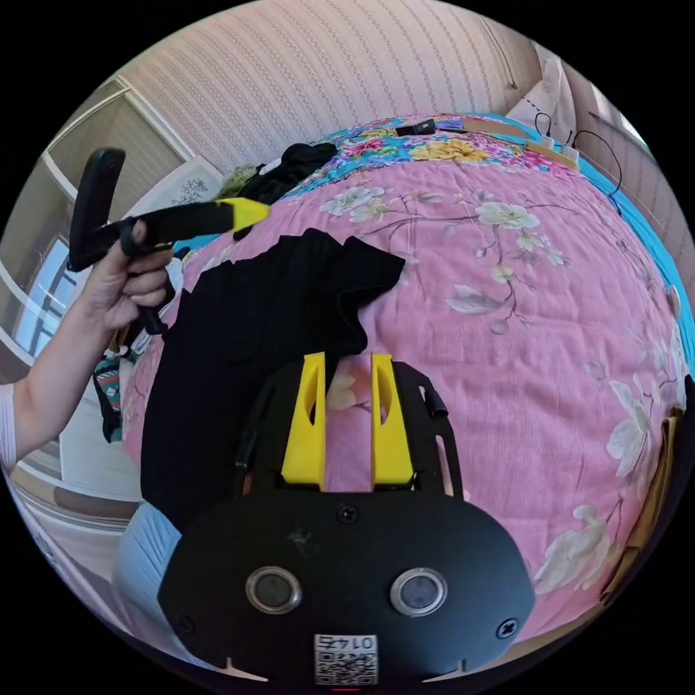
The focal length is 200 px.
The distance from the camera to the point at (389,206) minus the distance to the point at (284,354) comes out to 4.5 centimeters.
From the lens, the point at (365,397) is about 19.2 centimeters away.
The range from the camera to the point at (425,200) is 27.4 centimeters.
Between the point at (415,452) and the point at (334,363), the object deeper in the scene is the point at (334,363).
Seen from the camera, the point at (337,369) lies at a depth of 21.6 centimeters.
